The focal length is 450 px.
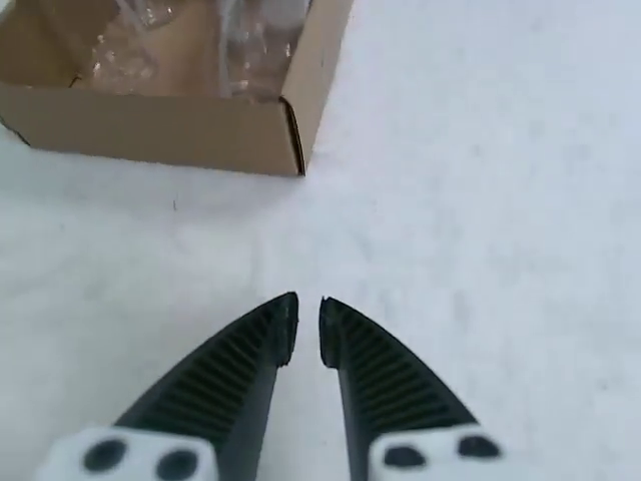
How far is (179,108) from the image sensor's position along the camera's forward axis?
0.195 meters

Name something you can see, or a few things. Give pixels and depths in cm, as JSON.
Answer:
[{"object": "box", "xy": [161, 131], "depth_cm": 21.2}]

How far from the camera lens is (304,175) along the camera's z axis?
0.230 meters

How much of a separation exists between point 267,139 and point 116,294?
9.7cm

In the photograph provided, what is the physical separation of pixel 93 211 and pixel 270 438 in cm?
14.2

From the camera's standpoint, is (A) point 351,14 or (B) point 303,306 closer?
(B) point 303,306

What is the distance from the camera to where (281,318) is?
0.123 meters

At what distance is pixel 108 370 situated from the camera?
7.39 inches

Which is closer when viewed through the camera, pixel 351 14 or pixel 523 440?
pixel 523 440

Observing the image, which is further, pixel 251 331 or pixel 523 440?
pixel 523 440

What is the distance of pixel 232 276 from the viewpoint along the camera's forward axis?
0.205 meters

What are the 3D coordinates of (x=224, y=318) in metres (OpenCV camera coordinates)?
(-0.045, 0.033, 0.196)

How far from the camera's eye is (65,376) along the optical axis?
188mm

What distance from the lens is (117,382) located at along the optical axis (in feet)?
0.608

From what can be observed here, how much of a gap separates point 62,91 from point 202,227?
0.272 ft

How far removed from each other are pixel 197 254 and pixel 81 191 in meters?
0.077

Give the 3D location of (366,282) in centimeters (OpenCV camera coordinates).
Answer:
(1.6, 1.8, 20.1)

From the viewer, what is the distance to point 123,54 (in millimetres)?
238
